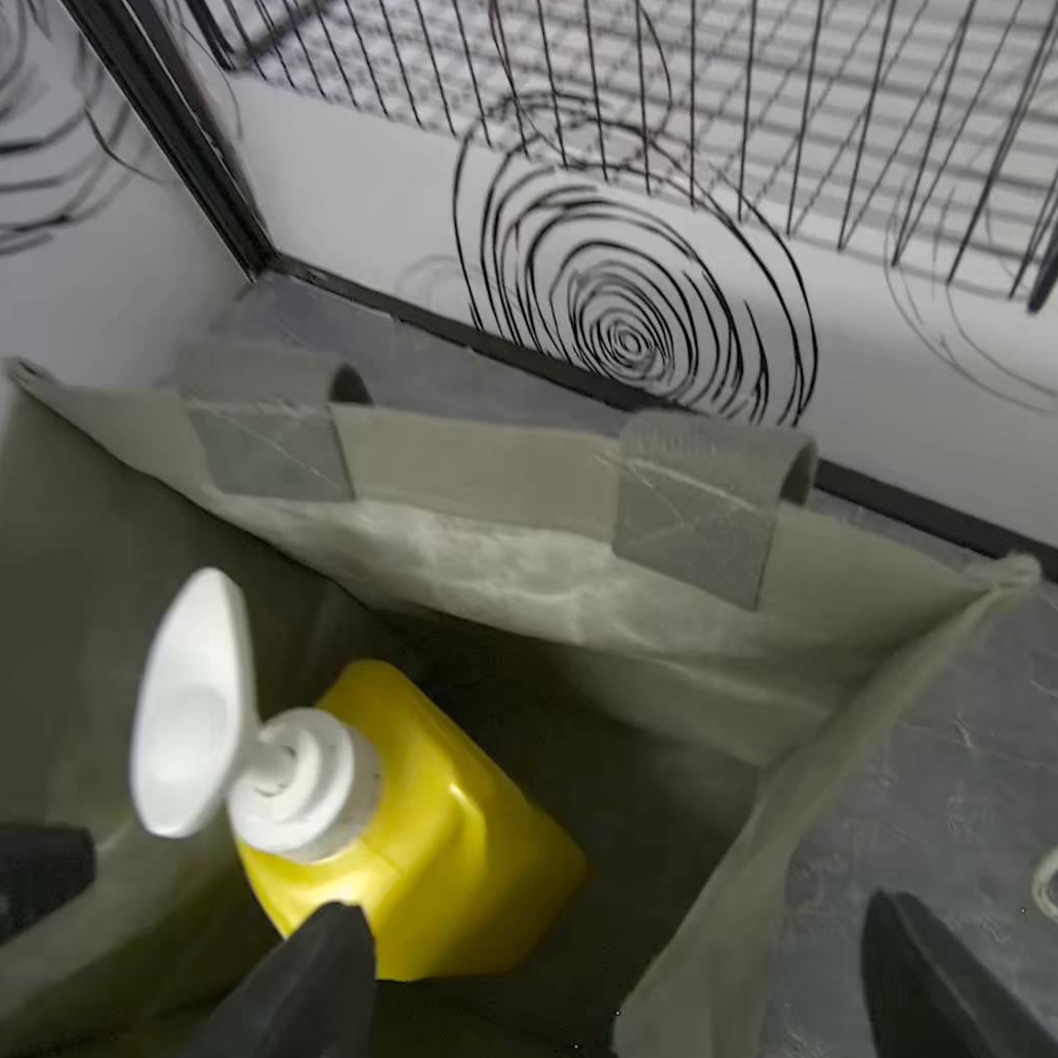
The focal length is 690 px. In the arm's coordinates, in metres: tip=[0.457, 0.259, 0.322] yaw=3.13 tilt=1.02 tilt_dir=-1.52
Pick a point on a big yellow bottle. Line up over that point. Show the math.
Big yellow bottle: at (379, 815)
Going straight down, the gripper lands at: (678, 977)
Error right in the picture ≈ -0.079 m
Error up in the picture ≈ 0.033 m
Picture right, in the arm's axes = (cos(yaw), sin(yaw)) = (cos(3.13), sin(3.13)) = (-1.000, 0.012)
Picture up, in the arm's axes = (-sin(yaw), cos(yaw)) = (-0.012, -1.000)
Move = error right × picture right + error up × picture up = -0.079 × (-1.000, 0.012) + 0.033 × (-0.012, -1.000) = (0.079, -0.034) m
Target = tip + move = (0.457, 0.259) + (0.079, -0.034) = (0.536, 0.225) m
Distance to move = √(0.079² + (-0.034)²) = 0.086 m
Lined up to begin with (within 0.02 m)? 0.086 ≥ 0.02, so no
